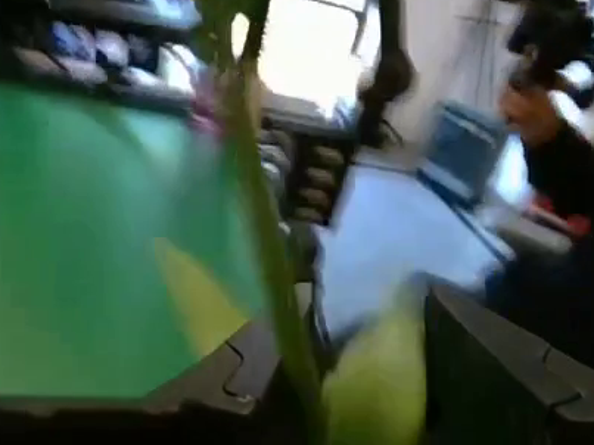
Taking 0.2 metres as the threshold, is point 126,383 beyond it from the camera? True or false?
true

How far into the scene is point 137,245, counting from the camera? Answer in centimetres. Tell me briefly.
Point 137,245 has a depth from the camera of 48.5 centimetres.

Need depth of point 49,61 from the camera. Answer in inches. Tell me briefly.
Relative to the camera, point 49,61 sits at a depth of 30.7 inches.

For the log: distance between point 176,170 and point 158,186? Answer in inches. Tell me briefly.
The actual distance between point 176,170 and point 158,186 is close to 2.4 inches.

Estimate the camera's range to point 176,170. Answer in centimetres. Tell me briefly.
The z-distance from the camera to point 176,170 is 65.4 centimetres.

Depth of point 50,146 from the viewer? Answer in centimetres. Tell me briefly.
The camera sees point 50,146 at a depth of 60.4 centimetres.

